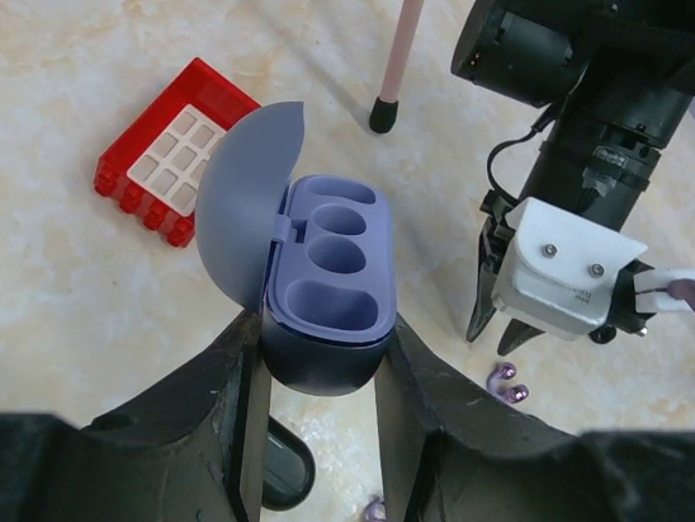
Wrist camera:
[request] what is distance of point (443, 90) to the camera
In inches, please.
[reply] 19.1 in
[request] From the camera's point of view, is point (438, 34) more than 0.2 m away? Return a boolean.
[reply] true
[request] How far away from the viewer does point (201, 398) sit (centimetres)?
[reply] 8.4 cm
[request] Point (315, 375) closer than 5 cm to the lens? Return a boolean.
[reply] false
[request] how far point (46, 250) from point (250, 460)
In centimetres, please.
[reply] 24.3 cm
